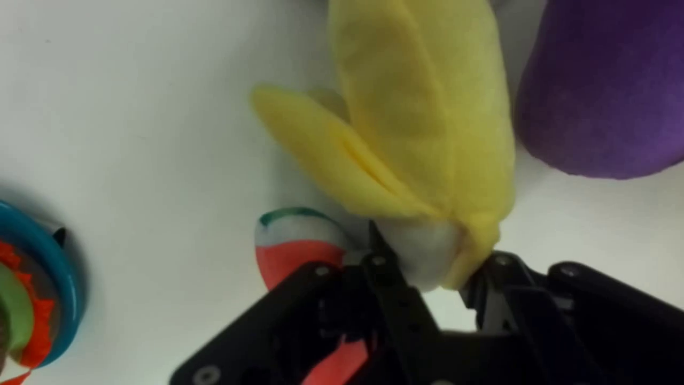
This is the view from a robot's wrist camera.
Depth check: which is nearer the camera, the surface at (152, 350) or the surface at (450, 229)? Answer: That would be the surface at (450, 229).
Find the real distance, not the image one, between the surface at (361, 237) and the surface at (616, 299). No need to be exact. Answer: The distance is about 10 cm.
What distance is the surface at (616, 299) from the camera at? No need to be exact. Answer: Roughly 11 cm from the viewpoint.
Which is more close to camera, the surface at (559, 67) or the surface at (178, 200)? Answer: The surface at (559, 67) is closer to the camera.
What's the depth of the surface at (361, 237) in this frame? No need to be exact. Answer: 18 cm.
Give me the range from the camera to the surface at (110, 327). No need to be exact. Answer: 21 cm or so.
